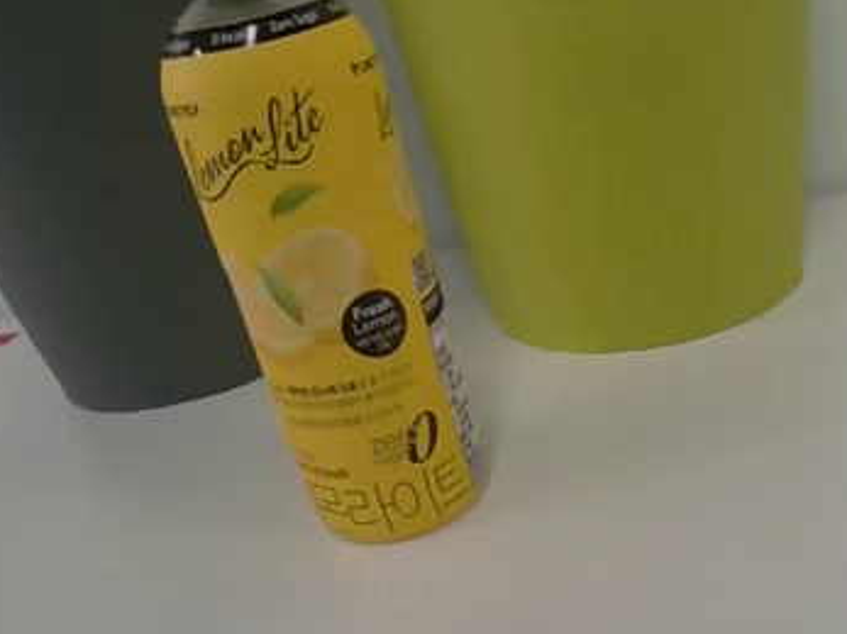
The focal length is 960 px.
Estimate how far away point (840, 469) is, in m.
0.318
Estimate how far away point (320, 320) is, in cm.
28.6
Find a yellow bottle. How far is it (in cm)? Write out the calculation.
Pixel: (325, 293)
Opposite edges: (209, 229), (406, 163)
Size in the image = √((406 - 209)² + (229 - 163)²) = 208 px
Physical size ≈ 6.1 cm
Depth = focal length · physical size / size in the image = 960 · 6.1 / 208 = 28.2 cm
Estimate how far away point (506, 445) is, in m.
0.374
